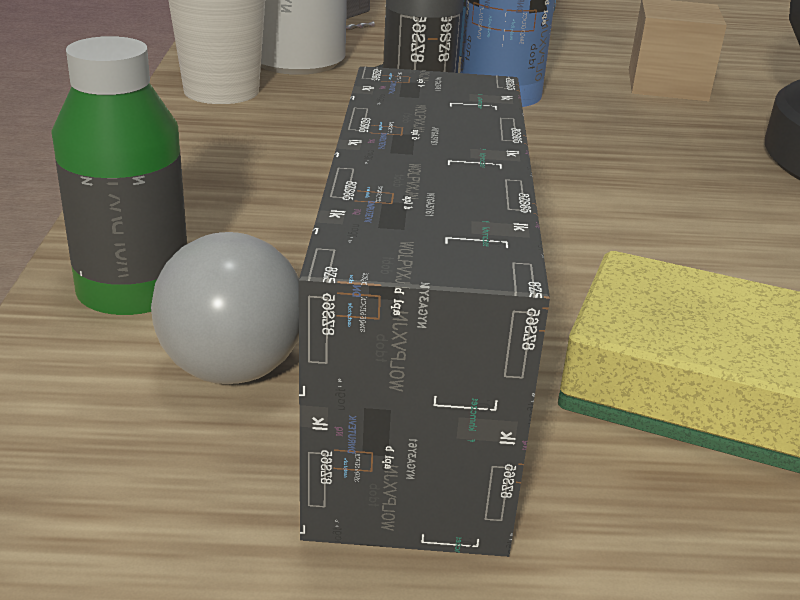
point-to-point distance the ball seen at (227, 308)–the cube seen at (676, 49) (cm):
43.7
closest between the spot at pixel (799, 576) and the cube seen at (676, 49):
spot at pixel (799, 576)
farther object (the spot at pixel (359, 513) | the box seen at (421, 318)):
spot at pixel (359, 513)
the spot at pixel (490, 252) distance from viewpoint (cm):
26.8
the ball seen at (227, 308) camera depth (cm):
33.4
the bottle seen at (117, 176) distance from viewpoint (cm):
37.3
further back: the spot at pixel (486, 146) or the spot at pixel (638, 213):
spot at pixel (638, 213)
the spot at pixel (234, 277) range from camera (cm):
33.7
